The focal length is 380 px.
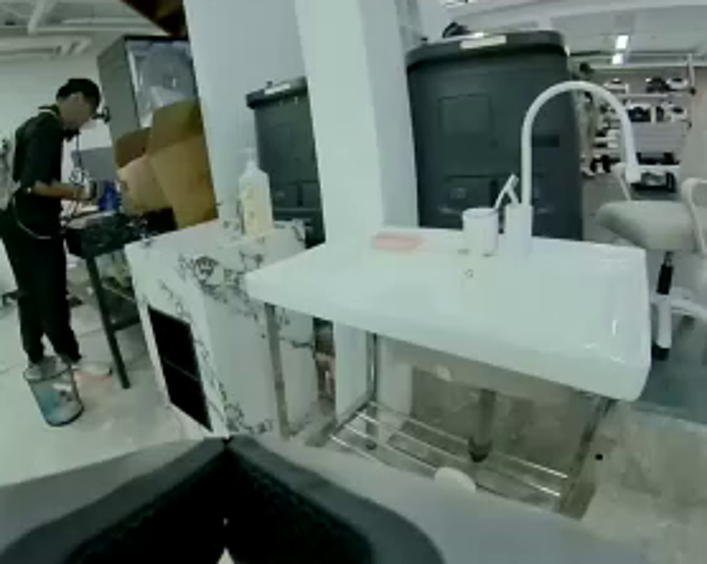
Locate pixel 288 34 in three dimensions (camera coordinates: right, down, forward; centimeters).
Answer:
(-30.5, -144.5, 198.4)

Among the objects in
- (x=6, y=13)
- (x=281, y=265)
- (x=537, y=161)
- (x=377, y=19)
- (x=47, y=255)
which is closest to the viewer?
(x=281, y=265)

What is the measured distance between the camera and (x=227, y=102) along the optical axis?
1696mm

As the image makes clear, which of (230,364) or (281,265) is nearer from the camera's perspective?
(281,265)

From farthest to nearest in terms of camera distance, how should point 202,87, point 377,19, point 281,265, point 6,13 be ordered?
point 6,13 > point 202,87 > point 377,19 > point 281,265

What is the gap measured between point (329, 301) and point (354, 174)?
56.7 cm

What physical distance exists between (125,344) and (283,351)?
134.9 centimetres

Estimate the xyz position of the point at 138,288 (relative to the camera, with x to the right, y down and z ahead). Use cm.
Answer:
(-74.4, 3.0, 120.3)

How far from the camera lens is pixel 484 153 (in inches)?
47.97

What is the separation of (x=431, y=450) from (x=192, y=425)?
851 mm

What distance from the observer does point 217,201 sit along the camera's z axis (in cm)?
184.8

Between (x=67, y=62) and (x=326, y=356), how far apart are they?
13.957 feet

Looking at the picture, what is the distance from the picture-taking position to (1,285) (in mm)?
2559

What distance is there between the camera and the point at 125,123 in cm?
220.1

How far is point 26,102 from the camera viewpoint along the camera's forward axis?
107.61 inches

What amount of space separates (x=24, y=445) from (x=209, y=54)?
205.6 cm

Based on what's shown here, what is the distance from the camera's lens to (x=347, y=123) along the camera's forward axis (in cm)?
106.8

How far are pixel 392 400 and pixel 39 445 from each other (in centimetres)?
149.4

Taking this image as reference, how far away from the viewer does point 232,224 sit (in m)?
1.463

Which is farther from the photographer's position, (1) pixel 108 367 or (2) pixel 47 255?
(1) pixel 108 367

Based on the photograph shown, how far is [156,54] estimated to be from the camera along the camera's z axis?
7.038 feet

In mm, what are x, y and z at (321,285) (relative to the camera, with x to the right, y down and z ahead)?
(-60, 7, 745)
